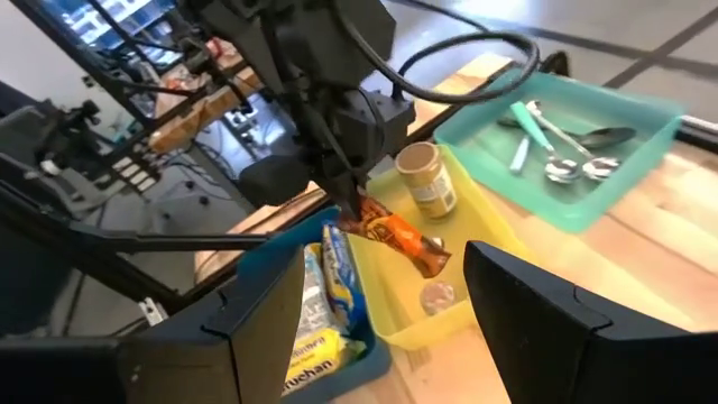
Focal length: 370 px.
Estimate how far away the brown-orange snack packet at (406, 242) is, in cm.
37.4
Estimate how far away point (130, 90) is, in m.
1.579
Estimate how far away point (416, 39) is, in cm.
289.3
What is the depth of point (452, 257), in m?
0.491
